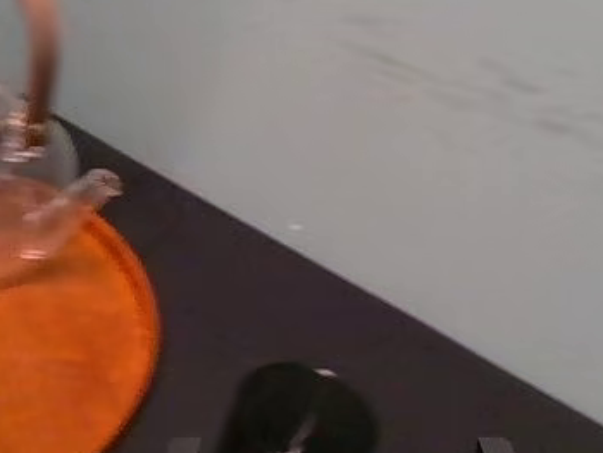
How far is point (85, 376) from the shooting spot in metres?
0.346

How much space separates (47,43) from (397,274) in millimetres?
291

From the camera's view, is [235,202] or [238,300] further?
[235,202]

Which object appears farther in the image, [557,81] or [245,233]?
[245,233]

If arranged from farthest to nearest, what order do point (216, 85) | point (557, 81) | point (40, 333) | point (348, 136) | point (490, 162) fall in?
point (216, 85) → point (348, 136) → point (490, 162) → point (557, 81) → point (40, 333)

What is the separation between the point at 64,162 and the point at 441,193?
25.0 cm

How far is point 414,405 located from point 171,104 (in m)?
0.315

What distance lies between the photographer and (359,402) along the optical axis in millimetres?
314

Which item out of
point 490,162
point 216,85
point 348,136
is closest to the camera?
point 490,162

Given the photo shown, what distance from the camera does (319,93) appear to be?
502mm

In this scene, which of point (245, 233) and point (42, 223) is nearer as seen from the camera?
point (42, 223)

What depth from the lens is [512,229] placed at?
461 millimetres

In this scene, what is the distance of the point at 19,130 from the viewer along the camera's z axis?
35.4 centimetres

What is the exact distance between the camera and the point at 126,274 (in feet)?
1.405

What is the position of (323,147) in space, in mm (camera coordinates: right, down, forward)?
(16, -59, 512)

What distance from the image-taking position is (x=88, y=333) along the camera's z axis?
1.227ft

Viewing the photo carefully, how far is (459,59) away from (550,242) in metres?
0.136

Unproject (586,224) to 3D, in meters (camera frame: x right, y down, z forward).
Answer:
(0.186, -0.001, 0.437)

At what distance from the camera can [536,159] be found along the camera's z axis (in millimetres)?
441

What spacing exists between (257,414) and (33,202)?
0.166 metres

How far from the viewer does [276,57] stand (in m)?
0.510

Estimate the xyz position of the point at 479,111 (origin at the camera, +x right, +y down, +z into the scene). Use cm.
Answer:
(11.8, -7.6, 45.1)

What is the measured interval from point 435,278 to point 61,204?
0.267 m
